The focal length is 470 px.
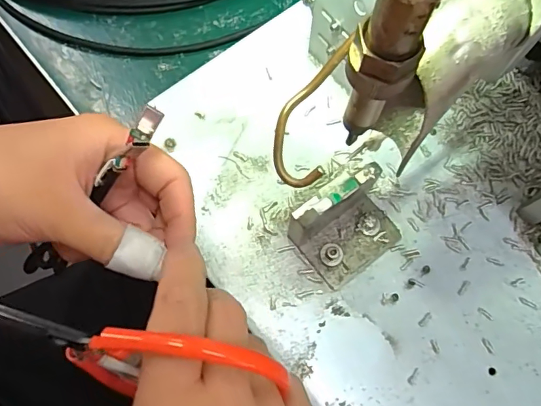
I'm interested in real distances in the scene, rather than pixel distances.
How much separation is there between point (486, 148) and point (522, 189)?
0.031 m

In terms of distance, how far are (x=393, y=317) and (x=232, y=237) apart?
9.7 cm

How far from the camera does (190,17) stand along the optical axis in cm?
31.9

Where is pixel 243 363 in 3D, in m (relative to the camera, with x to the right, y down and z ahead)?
(-0.009, 0.054, 0.154)

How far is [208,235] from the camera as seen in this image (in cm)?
25.6

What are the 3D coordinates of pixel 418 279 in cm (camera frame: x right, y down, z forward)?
(8.1, 4.2, 25.1)

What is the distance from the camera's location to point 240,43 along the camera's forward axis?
298 millimetres

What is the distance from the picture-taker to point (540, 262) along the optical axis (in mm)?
254

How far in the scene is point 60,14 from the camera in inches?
12.45

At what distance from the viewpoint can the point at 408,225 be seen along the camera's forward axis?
0.855ft

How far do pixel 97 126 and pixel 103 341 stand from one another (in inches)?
3.75

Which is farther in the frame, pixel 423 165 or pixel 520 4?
pixel 423 165

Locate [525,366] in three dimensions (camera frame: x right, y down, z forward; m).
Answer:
(0.133, 0.085, 0.237)

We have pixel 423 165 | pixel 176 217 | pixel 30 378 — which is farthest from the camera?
pixel 30 378

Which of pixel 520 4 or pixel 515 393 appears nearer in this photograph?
pixel 520 4

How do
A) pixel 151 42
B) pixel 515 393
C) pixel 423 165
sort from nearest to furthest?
pixel 515 393, pixel 423 165, pixel 151 42

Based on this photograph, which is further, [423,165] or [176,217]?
[423,165]

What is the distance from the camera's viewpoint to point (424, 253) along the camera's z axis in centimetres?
25.5

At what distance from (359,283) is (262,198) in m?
0.072

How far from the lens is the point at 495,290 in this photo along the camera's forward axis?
0.249m

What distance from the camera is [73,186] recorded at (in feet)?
0.631

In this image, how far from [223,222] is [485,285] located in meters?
0.147

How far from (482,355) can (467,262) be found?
4.9 centimetres
